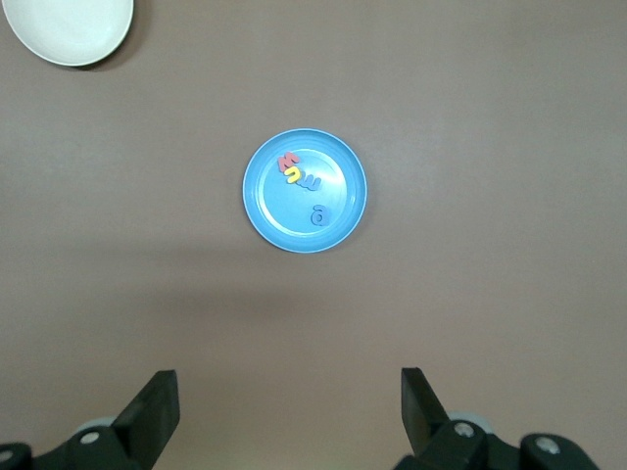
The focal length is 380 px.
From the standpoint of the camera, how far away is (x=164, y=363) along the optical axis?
665 mm

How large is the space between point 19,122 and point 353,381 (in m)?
0.712

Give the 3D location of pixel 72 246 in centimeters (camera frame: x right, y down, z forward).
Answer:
(-41.4, 1.7, 64.2)

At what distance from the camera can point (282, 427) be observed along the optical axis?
67.6 cm

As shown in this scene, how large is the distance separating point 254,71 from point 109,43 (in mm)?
229

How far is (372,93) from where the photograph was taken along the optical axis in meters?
0.611

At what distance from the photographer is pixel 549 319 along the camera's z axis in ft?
2.134

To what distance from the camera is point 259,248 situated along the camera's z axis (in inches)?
25.24

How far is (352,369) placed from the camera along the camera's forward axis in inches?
26.11

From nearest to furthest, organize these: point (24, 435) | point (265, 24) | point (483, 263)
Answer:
point (265, 24)
point (483, 263)
point (24, 435)

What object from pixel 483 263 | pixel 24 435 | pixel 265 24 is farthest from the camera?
pixel 24 435

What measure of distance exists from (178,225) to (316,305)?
27.0 cm

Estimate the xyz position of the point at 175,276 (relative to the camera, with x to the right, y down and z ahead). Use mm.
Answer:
(-239, 69, 648)

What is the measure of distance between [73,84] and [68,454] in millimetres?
684

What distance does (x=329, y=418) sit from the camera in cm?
67.3

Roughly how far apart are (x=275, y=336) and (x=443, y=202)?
365 millimetres

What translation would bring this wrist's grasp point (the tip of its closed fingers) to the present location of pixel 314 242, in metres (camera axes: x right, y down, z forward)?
(0.010, -0.050, 0.460)

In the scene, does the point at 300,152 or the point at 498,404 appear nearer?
the point at 300,152

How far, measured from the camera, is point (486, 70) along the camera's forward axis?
0.606 meters

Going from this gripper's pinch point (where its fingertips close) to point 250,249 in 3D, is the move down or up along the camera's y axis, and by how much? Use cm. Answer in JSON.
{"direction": "up", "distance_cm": 3.8}

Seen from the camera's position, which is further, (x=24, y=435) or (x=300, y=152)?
(x=24, y=435)

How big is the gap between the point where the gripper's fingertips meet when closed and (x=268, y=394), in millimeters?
556

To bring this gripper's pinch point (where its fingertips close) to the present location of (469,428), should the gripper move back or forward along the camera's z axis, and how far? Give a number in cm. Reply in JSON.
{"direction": "back", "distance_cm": 6.1}

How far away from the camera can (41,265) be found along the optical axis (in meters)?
0.646

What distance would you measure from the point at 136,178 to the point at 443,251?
20.77 inches

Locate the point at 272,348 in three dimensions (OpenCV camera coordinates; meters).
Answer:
(-0.075, 0.195, 0.660)
